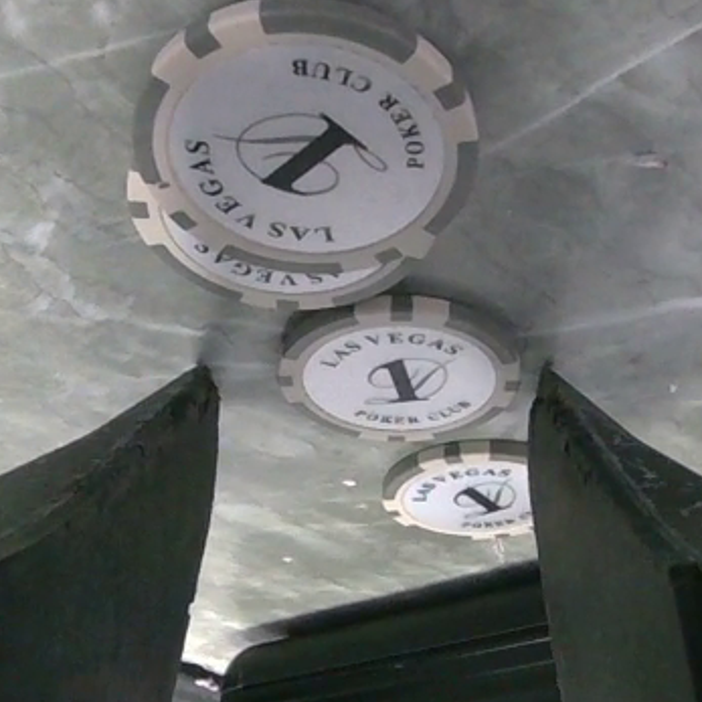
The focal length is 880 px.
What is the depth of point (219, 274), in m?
0.120
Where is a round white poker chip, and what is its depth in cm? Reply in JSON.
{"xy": [304, 114], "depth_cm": 9.7}
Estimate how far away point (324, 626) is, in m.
0.248
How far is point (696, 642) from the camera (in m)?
0.063
